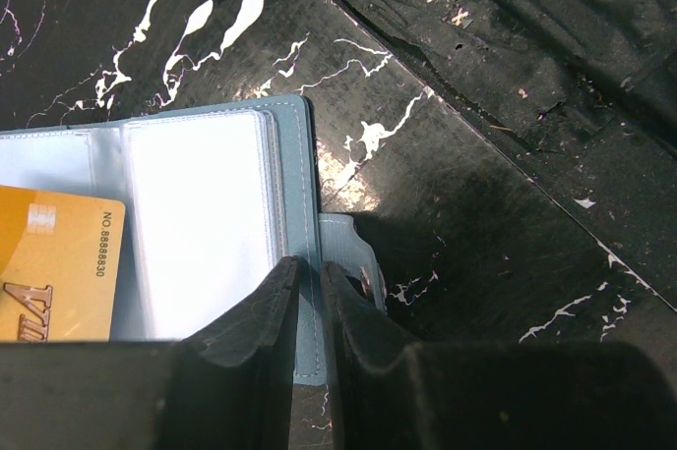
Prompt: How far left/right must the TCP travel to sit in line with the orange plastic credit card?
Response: Left 99 mm.

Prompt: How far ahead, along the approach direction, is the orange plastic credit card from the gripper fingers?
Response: Roughly 9 mm.

